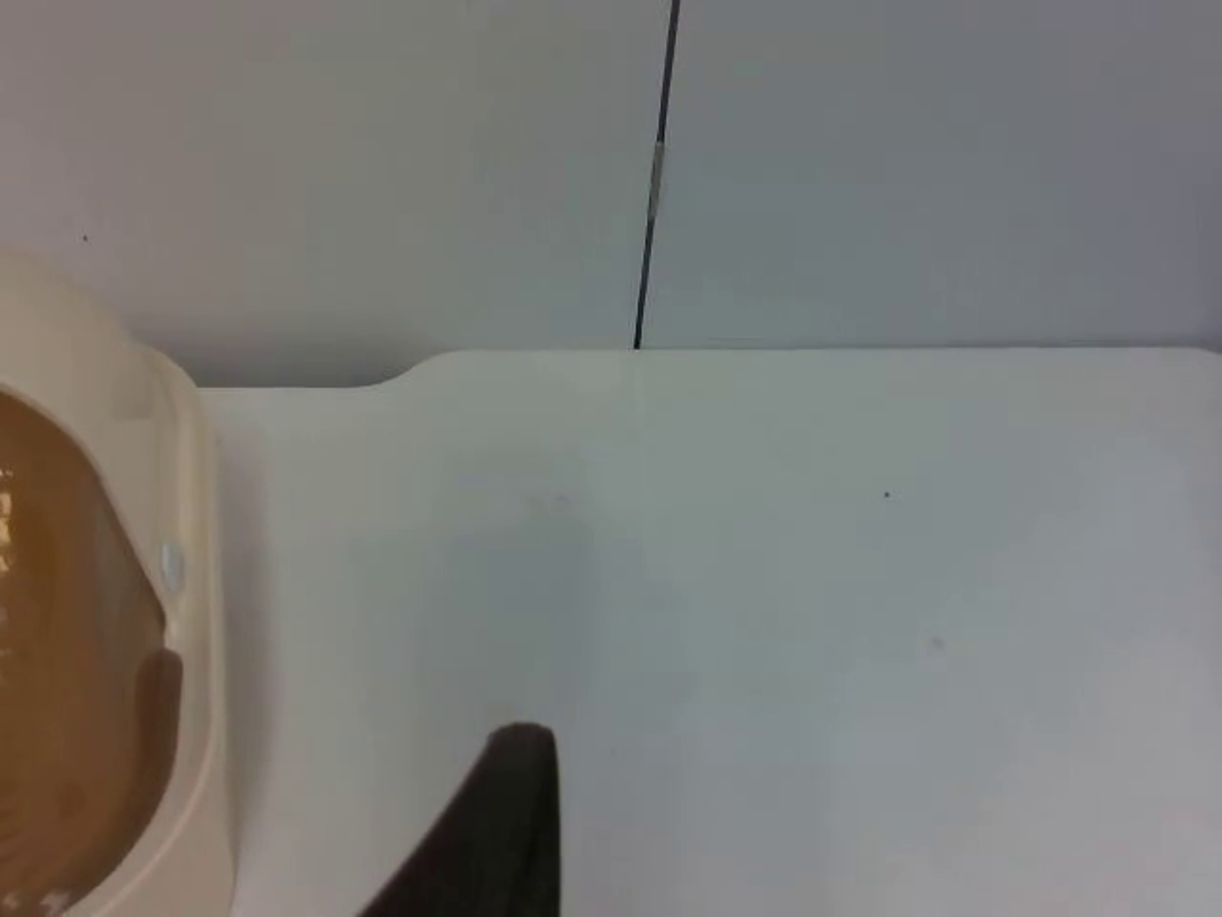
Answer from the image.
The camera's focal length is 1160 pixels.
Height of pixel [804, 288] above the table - 4.5 cm
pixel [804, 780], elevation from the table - 0.0 cm
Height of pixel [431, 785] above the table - 0.0 cm
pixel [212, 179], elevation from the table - 11.6 cm
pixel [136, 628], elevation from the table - 14.8 cm
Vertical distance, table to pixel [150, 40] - 19.1 cm
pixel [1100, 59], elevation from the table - 19.0 cm
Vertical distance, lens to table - 47.8 cm
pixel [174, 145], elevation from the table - 13.5 cm
